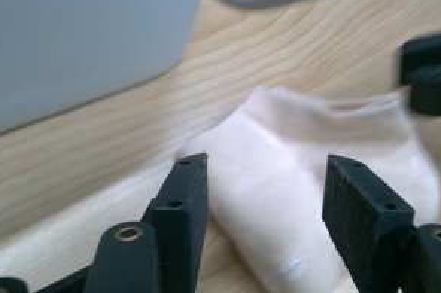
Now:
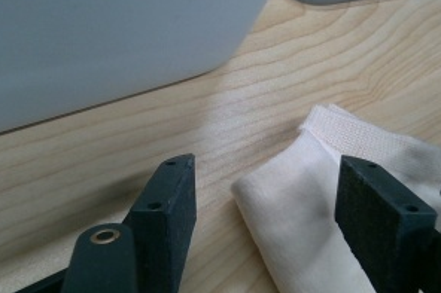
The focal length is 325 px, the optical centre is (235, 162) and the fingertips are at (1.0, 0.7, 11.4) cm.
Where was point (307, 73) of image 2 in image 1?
[250, 68]
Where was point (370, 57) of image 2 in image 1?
[308, 49]
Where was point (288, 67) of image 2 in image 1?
[232, 65]
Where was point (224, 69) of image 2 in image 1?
[171, 73]
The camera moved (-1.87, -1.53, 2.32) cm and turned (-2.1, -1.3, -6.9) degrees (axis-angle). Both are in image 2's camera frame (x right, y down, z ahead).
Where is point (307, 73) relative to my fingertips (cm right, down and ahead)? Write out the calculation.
In image 1: (250, 68)
Lens distortion: small
Without the rotation = (250, 68) rotated by (2.1, 1.3, 6.9) degrees = (270, 58)
Parallax in x = 270 − 307 = -37 px
Pixels from centre = 270 − 235 = 35 px
Depth = (focal length × move right − pixels from centre × move ahead) / parallax = (325 × (-1.87) − 35 × 2.32) / (-37) = (-607.75 − 81.2) / (-37) = -688.95 / (-37) = 18.6 cm
Right of the camera = (x − centre x) × depth / focal length = (307 − 235) × 18.6 / 325 = 4.1 cm
Down from the camera = (y − centre y) × depth / focal length = (73 − 162) × 18.6 / 325 = -5.1 cm
Offset = (right, down, depth) − fingertips = (4.1, -5.1, 18.6) − (1.0, 0.7, 11.4) = (3.1, -5.8, 7.2) cm
Between the fingers? no
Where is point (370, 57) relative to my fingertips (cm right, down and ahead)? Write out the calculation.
In image 1: (308, 49)
Lens distortion: small
Without the rotation = (308, 49) rotated by (2.1, 1.3, 6.9) degrees = (331, 45)
Parallax in x = 331 − 370 = -39 px
Pixels from centre = 331 − 235 = 96 px
Depth = (focal length × move right − pixels from centre × move ahead) / parallax = (325 × (-1.87) − 96 × 2.32) / (-39) = (-607.75 − 222.72) / (-39) = -830.47 / (-39) = 21.3 cm
Right of the camera = (x − centre x) × depth / focal length = (370 − 235) × 21.3 / 325 = 8.8 cm
Down from the camera = (y − centre y) × depth / focal length = (57 − 162) × 21.3 / 325 = -6.9 cm
Offset = (right, down, depth) − fingertips = (8.8, -6.9, 21.3) − (1.0, 0.7, 11.4) = (7.8, -7.6, 9.9) cm
Between the fingers? no
